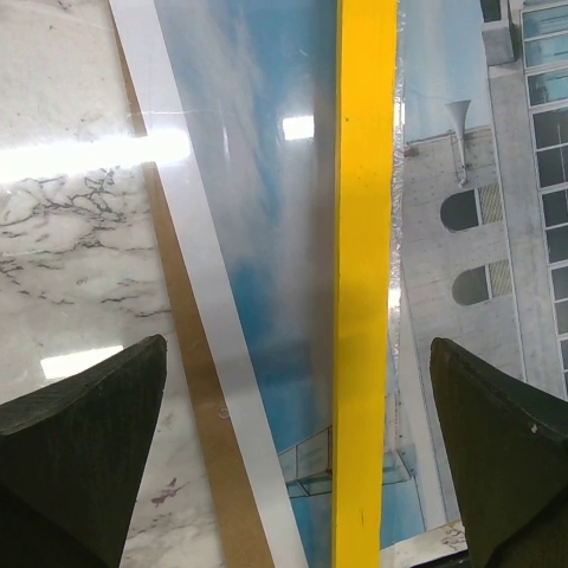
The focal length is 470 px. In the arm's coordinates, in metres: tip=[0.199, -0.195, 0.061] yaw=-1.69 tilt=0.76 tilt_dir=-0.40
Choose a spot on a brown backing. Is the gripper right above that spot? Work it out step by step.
Brown backing: at (241, 535)
Going straight down, the gripper lands at: (272, 317)
Gap right in the image ~ -0.016 m
Gap up in the image ~ -0.103 m
Image right, in the arm's axes = (cos(yaw), sin(yaw)) = (cos(-1.69), sin(-1.69)) = (-0.119, -0.993)
Image up, in the arm's axes = (-sin(yaw), cos(yaw)) = (0.993, -0.119)
Move = gap right * image right + gap up * image up = -0.016 * (-0.119, -0.993) + (-0.103) * (0.993, -0.119) = (-0.100, 0.028) m
Goal = tip + move = (0.199, -0.195) + (-0.100, 0.028) = (0.099, -0.167) m
Length of the move = sqrt((-0.100)**2 + 0.028**2) = 0.104 m
Lined up (within 0.02 m)? 0.104 >= 0.02, so no
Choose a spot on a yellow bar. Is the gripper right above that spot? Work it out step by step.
Yellow bar: at (366, 20)
Going straight down, the gripper lands at: (272, 317)
Gap right in the image ~ 0.030 m
Gap up in the image ~ 0.110 m
Image right, in the arm's axes = (cos(yaw), sin(yaw)) = (cos(-1.69), sin(-1.69)) = (-0.119, -0.993)
Image up, in the arm's axes = (-sin(yaw), cos(yaw)) = (0.993, -0.119)
Move = gap right * image right + gap up * image up = 0.030 * (-0.119, -0.993) + 0.110 * (0.993, -0.119) = (0.106, -0.043) m
Goal = tip + move = (0.199, -0.195) + (0.106, -0.043) = (0.305, -0.238) m
Length of the move = sqrt(0.106**2 + (-0.043)**2) = 0.114 m
Lined up (within 0.02 m)? 0.114 >= 0.02, so no
